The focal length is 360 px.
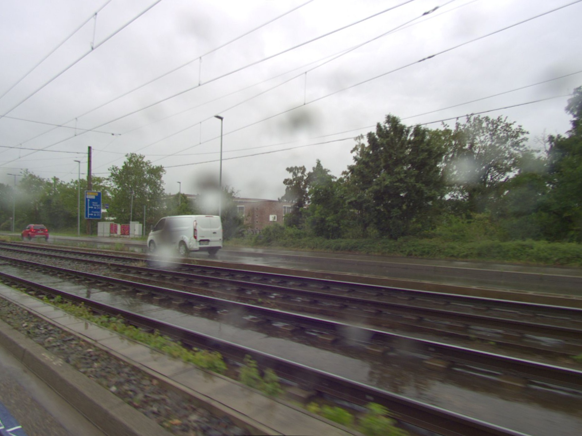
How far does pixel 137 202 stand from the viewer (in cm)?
5963

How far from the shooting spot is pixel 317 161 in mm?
20290

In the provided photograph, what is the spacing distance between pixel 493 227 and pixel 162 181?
5616 centimetres

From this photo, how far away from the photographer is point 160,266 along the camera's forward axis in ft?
42.9

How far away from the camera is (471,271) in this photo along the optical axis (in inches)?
483

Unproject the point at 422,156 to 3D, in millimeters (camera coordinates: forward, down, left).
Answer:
(16160, -2622, -5724)

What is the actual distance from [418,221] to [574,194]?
706 cm

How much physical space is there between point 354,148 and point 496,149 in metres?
15.3

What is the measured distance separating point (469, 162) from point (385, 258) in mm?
25863

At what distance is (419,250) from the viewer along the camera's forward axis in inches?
624

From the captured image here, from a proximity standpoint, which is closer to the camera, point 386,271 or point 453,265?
point 453,265

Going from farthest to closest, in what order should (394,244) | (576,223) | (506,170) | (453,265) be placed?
(506,170) → (576,223) → (394,244) → (453,265)

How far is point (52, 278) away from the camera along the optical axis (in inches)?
406

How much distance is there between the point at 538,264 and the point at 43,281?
51.7 ft

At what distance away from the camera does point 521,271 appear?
11.5 meters

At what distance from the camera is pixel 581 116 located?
1871 cm

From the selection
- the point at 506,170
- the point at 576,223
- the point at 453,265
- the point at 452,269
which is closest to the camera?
the point at 452,269

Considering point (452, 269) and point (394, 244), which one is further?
point (394, 244)

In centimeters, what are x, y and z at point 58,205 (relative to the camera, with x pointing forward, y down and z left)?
(7318, -264, 4856)

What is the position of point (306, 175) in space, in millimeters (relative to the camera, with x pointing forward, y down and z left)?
(46793, -5296, -1902)

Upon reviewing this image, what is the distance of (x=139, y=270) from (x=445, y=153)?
47.1ft

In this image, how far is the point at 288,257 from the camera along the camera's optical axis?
17226 millimetres

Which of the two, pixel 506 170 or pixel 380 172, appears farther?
pixel 506 170
